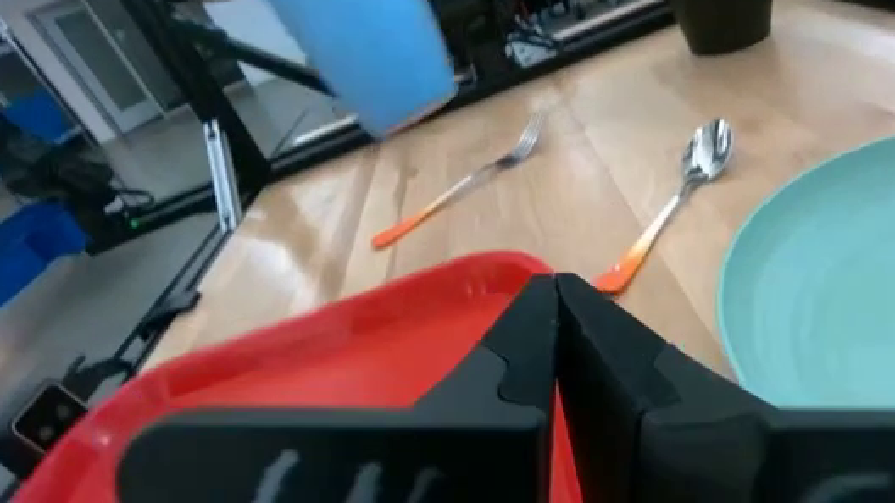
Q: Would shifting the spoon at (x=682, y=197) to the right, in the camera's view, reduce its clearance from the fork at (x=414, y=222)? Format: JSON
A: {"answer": "no"}
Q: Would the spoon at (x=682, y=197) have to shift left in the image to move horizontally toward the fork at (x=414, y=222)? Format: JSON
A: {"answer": "yes"}
